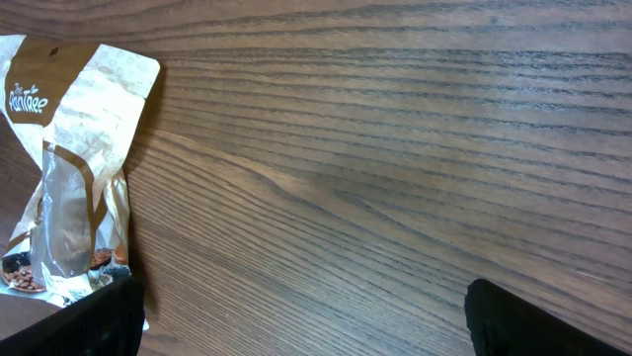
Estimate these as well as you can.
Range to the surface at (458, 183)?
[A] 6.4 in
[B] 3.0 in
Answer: A
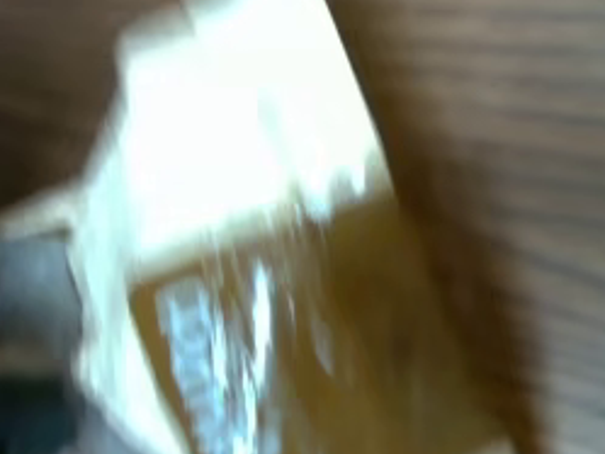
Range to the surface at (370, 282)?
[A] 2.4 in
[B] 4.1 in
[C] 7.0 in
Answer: C
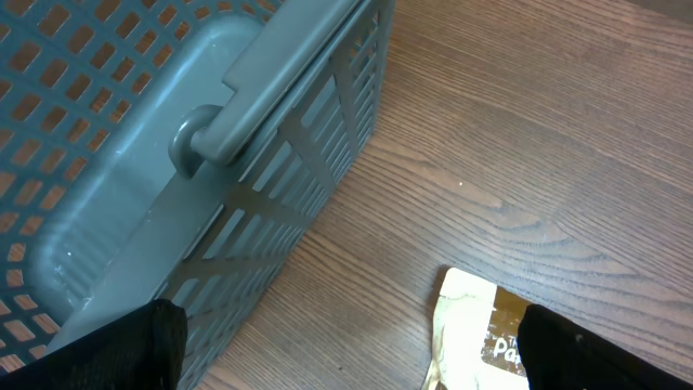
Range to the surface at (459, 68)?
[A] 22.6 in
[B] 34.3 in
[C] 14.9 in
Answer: C
